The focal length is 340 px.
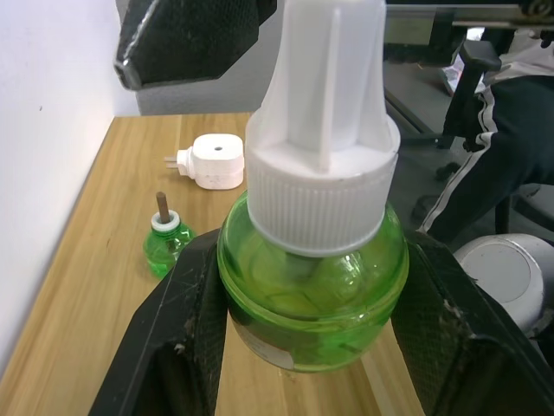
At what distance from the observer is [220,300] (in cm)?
7.2

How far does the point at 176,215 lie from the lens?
25.6 cm

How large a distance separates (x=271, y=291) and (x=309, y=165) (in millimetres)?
25

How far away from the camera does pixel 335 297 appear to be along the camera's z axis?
6.3 cm

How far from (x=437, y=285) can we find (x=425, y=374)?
19 millimetres

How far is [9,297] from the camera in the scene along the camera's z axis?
236mm

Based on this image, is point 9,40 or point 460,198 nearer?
point 9,40

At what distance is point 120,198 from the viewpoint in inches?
13.62

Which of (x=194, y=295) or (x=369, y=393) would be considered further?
(x=369, y=393)

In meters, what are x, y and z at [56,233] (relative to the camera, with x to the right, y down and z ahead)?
(-0.201, 0.023, 0.307)

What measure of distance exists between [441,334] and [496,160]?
1.017m

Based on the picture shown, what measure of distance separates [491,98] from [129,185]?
992mm

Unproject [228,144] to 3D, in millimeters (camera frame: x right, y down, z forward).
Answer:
(-51, -67, 360)

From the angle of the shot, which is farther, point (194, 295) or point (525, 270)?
point (525, 270)

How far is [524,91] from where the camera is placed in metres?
0.915

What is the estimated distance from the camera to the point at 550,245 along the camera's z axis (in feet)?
0.943

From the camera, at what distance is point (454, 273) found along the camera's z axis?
0.066 m

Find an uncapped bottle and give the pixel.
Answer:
(165, 244)

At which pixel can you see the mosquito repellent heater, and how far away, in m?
(215, 160), 0.338 m
